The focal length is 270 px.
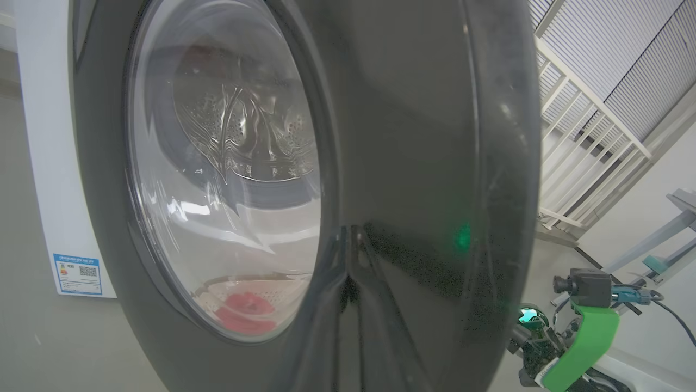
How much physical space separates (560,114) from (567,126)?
114 millimetres

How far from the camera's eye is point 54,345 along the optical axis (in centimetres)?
45.2

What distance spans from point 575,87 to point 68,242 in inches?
84.75

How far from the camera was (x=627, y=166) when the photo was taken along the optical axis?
1768mm

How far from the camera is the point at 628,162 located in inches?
68.95

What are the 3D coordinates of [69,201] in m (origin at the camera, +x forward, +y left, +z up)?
(0.366, 0.400, -0.018)

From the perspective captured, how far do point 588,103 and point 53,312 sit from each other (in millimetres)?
2376

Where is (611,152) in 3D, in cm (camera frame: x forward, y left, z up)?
(169.5, -175.6, 24.8)

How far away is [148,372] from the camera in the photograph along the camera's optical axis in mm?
482

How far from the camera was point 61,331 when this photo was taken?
0.472 m

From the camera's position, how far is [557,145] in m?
1.650

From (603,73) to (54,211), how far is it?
2354 millimetres

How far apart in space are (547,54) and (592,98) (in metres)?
0.424

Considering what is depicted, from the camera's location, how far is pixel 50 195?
0.355 meters

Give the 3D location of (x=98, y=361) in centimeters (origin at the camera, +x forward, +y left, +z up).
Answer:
(46.5, 46.0, -31.9)

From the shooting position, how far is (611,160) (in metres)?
1.729

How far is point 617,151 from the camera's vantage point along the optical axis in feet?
5.557
